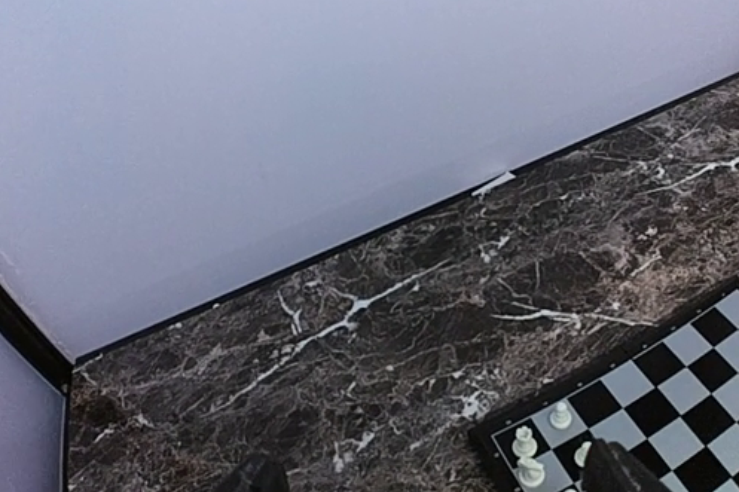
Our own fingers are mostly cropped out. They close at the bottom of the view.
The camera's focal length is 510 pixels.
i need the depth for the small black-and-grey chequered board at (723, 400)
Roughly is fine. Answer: 13 inches
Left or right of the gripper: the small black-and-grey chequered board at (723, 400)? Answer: right
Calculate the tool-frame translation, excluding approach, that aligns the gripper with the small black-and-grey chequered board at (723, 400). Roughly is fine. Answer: right by 9 inches / down by 7 inches
